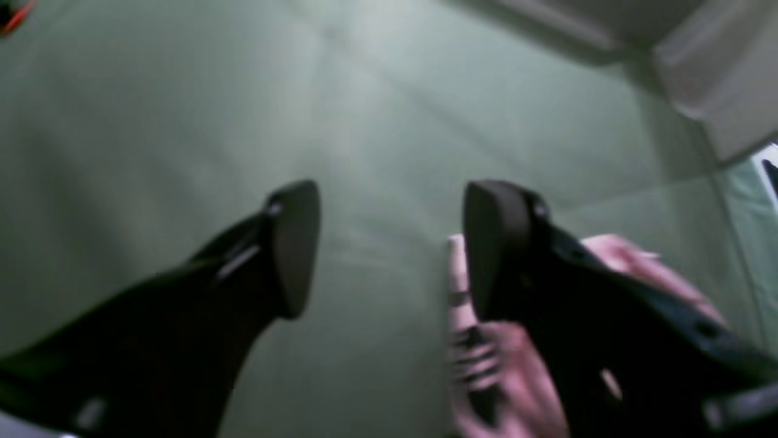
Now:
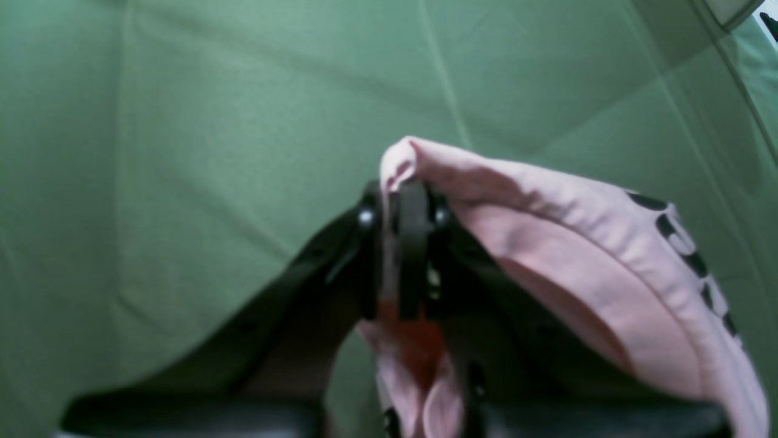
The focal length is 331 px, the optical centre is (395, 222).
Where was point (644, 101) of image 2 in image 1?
[649, 198]
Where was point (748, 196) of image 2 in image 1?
[717, 286]
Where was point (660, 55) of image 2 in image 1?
[665, 172]
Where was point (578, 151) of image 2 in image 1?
[599, 217]
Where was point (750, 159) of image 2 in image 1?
[722, 261]
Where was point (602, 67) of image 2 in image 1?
[622, 167]
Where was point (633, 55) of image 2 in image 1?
[645, 166]
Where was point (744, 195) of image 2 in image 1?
[713, 284]
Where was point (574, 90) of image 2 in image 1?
[601, 177]
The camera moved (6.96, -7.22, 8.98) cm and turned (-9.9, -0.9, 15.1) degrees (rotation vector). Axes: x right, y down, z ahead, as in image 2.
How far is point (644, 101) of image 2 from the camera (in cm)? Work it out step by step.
In image 1: (649, 198)
Lens distortion: small
With the camera's turn undone = (649, 198) rotated by (9.9, 0.9, -15.1) degrees = (646, 68)
Disparity in y = 68 - 101 = -33 px
Pixels from centre = 68 - 222 = -154 px
Depth = (focal length · move down - pixels from centre · move ahead) / disparity = (331 · (-7.22) - (-154) · 8.98) / (-33) = (-2389.82 - (-1382.92)) / (-33) = -1006.9 / (-33) = 30.5 cm
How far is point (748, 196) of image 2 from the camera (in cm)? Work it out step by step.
In image 1: (717, 286)
Lens distortion: too large to triangulate
Estimated depth ≈ 30.1 cm
